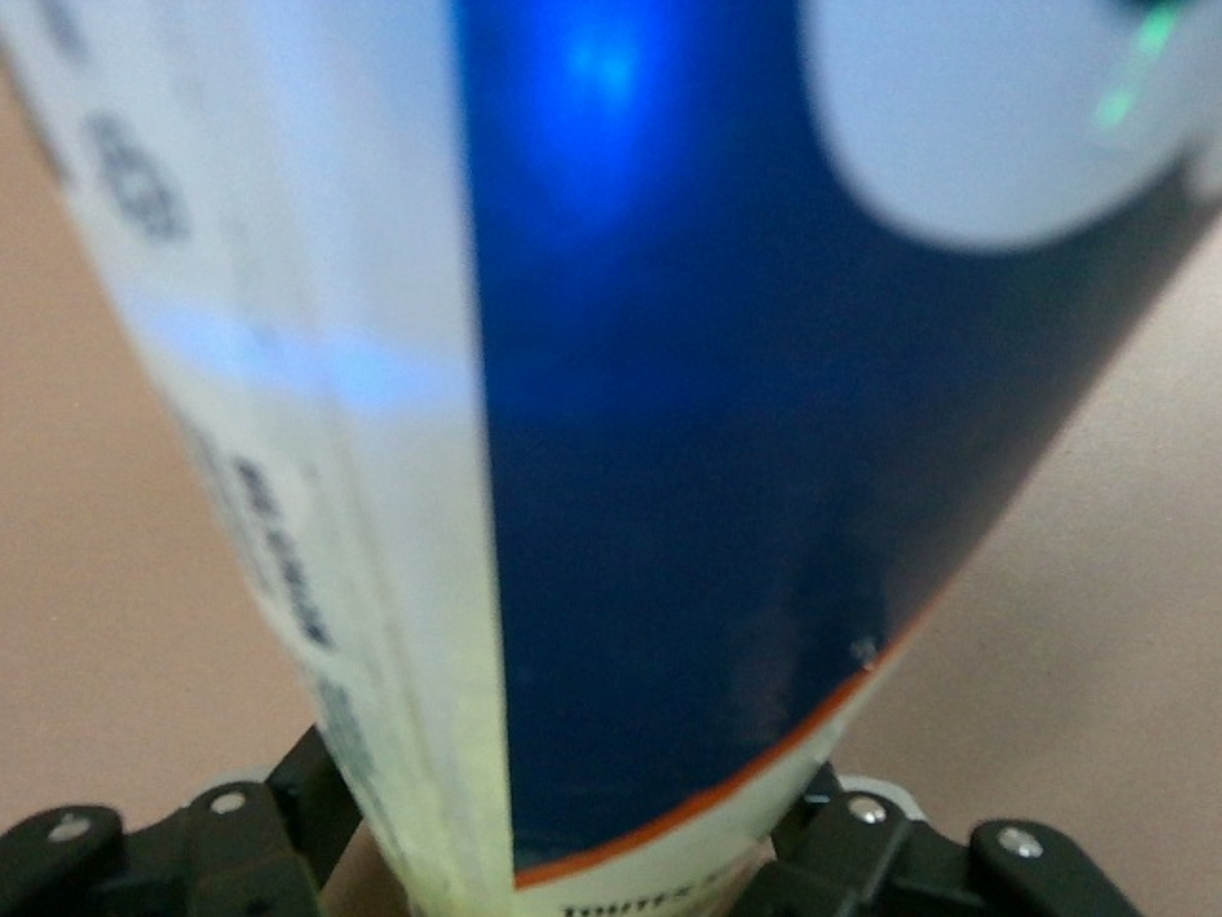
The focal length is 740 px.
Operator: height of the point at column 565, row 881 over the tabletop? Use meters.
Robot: 0.070 m
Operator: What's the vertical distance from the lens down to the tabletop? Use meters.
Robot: 0.171 m
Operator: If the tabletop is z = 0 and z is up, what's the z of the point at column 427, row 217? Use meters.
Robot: 0.146 m
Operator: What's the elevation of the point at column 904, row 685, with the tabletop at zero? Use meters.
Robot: 0.000 m
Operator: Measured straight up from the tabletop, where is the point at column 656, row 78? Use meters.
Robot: 0.156 m
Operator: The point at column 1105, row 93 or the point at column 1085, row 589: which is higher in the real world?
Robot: the point at column 1105, row 93
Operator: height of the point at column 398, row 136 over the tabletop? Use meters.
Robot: 0.151 m
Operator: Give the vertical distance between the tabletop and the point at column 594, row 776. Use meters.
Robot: 0.093 m
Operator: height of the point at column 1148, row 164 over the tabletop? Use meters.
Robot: 0.150 m
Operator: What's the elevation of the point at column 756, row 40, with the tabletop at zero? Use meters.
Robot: 0.158 m
